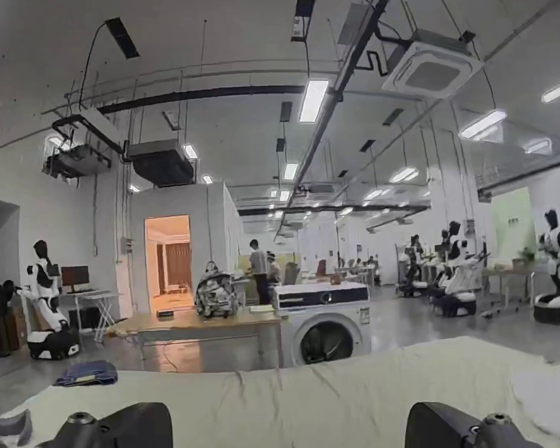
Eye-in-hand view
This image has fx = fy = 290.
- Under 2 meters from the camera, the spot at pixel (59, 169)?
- No.
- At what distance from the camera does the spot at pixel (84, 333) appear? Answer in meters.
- 4.296 meters.
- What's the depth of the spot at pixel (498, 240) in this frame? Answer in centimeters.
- 461.4 centimeters.
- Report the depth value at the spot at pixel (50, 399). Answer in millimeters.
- 684 millimeters.
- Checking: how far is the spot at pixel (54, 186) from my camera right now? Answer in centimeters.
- 477.0 centimeters.
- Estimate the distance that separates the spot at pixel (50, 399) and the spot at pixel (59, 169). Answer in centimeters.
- 604.7 centimeters.
